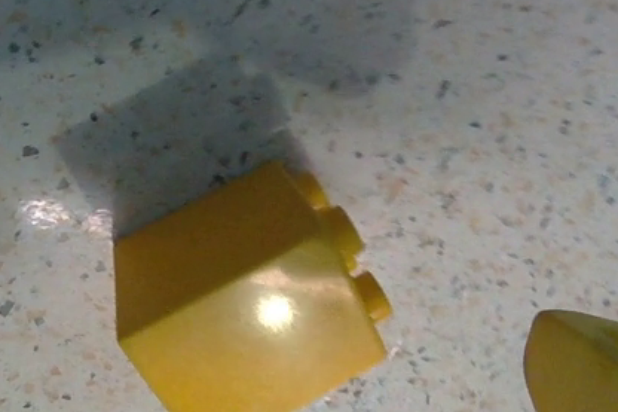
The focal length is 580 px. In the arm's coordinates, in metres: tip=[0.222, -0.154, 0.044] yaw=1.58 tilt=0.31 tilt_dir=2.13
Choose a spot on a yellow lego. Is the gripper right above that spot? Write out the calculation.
Yellow lego: at (245, 311)
Where the gripper would land: (243, 329)
Gap right in the image ≈ 0.001 m
Gap up in the image ≈ 0.003 m
Image right, in the arm's axes = (cos(yaw), sin(yaw)) = (cos(1.58), sin(1.58)) = (-0.009, 1.000)
Image up, in the arm's axes = (-sin(yaw), cos(yaw)) = (-1.000, -0.009)
Move = gap right × image right + gap up × image up = 0.001 × (-0.009, 1.000) + 0.003 × (-1.000, -0.009) = (-0.003, 0.001) m
Goal = tip + move = (0.222, -0.154) + (-0.003, 0.001) = (0.219, -0.153) m
Length of the move = √((-0.003)² + 0.001²) = 0.003 m
Lined up (within 0.02 m)? 0.003 < 0.02, so yes
